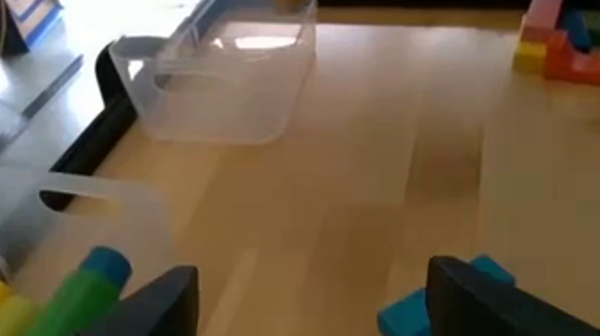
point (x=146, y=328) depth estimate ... 7.0 cm
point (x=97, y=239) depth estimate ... 34.2 cm
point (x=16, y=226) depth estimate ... 34.9 cm
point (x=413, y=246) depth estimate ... 36.7 cm
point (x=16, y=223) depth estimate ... 34.8 cm
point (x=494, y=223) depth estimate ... 37.8 cm
